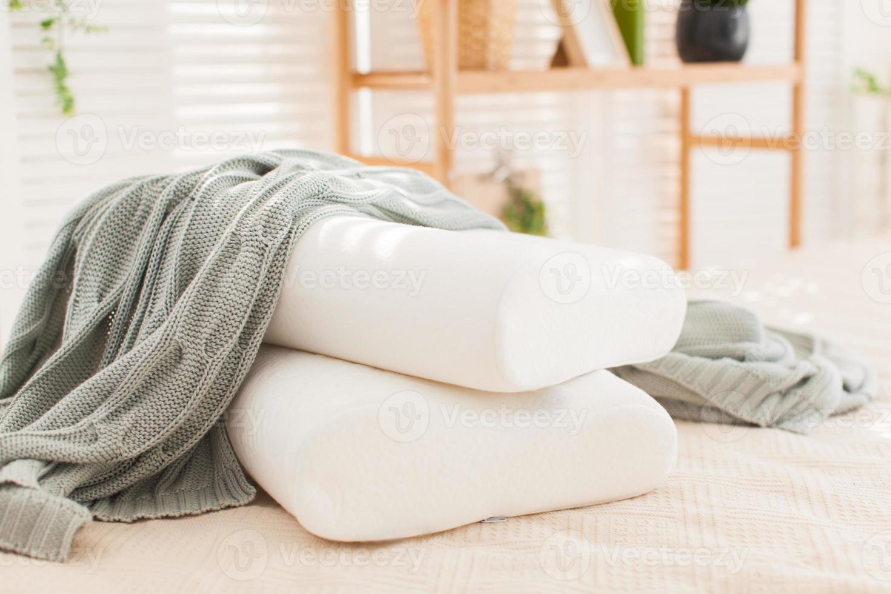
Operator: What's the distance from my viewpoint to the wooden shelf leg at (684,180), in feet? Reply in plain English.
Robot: Approximately 12.4 ft.
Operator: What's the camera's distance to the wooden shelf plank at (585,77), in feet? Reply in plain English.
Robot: It's 9.8 ft away.
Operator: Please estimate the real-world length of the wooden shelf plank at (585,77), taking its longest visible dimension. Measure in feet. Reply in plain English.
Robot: About 3.0 ft.
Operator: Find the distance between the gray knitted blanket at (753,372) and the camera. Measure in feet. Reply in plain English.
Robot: Approximately 5.6 ft.
